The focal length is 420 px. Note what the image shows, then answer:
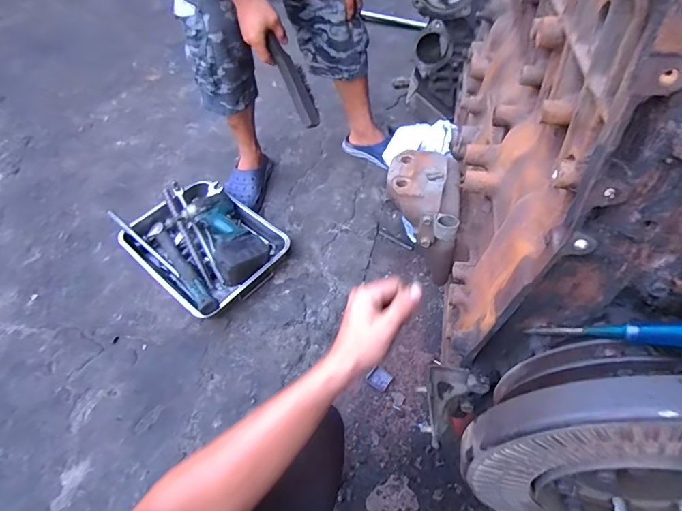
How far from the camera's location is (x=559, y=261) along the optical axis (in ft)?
1.247

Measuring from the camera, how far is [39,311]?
1.031 m

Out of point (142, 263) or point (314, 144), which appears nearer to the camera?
point (142, 263)

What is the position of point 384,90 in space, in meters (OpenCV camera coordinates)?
(0.163, -0.621, 1.564)

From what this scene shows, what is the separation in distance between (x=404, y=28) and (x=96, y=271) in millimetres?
1448

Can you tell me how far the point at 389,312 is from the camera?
1.449ft

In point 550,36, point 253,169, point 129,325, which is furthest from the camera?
point 253,169

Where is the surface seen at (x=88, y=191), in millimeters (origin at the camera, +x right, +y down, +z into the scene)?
(-771, -195, 1271)

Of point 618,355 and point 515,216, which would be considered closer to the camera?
point 618,355

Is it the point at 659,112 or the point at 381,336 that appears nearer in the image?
the point at 659,112

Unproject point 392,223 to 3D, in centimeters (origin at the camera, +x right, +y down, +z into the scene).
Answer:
(14.2, -8.8, 115.2)

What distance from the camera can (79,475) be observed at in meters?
0.801

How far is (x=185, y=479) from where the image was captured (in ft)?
1.282

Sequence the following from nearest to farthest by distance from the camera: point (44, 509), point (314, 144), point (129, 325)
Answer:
point (44, 509)
point (129, 325)
point (314, 144)

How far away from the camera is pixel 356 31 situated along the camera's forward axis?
994 millimetres

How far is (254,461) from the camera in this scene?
414 millimetres

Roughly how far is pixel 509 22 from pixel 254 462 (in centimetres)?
91.5

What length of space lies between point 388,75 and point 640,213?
151.9 cm

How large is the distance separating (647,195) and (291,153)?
1.130 m

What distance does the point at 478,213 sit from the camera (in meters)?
0.627

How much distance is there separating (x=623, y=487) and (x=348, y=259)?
0.734 meters

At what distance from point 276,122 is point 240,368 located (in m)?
0.878

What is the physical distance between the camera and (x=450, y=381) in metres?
0.540
